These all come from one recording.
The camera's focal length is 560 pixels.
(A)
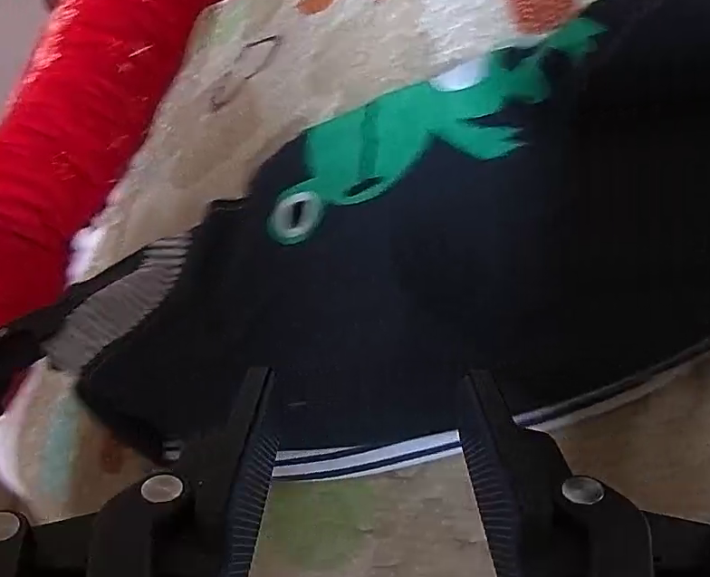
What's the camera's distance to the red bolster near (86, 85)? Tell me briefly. Looks like 60.6 centimeters.
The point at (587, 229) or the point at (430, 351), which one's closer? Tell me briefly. Going with the point at (587, 229).
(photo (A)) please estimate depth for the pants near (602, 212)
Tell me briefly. The camera is 15.1 centimeters from the pants near (602, 212).
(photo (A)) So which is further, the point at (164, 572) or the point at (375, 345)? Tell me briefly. Looks like the point at (375, 345).
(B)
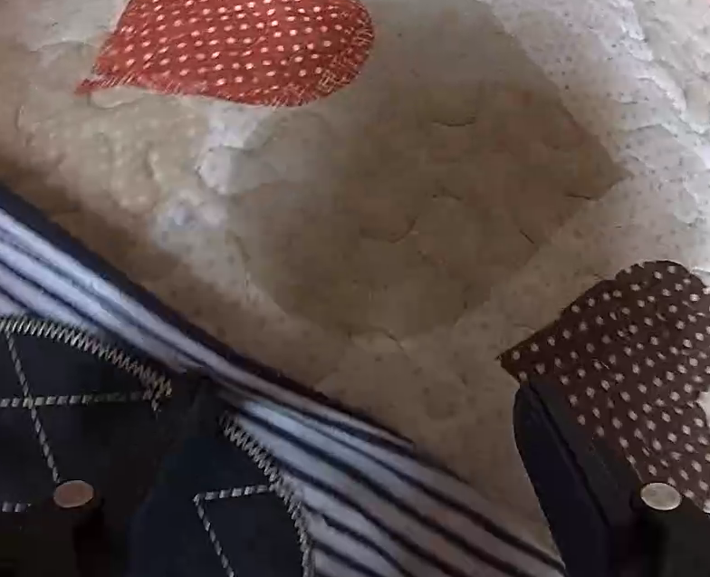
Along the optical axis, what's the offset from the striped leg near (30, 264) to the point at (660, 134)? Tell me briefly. By about 4.2 centimeters.
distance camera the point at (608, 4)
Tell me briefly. 18.8 centimeters or so.
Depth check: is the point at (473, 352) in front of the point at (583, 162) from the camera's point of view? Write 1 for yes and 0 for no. 1
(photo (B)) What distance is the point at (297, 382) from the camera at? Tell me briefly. 12.4 centimeters from the camera.
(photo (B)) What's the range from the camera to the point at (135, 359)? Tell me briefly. About 12.1 centimeters from the camera.
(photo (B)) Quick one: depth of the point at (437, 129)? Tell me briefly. 15.3 centimeters or so.
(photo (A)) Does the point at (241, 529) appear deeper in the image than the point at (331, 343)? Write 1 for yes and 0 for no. 0
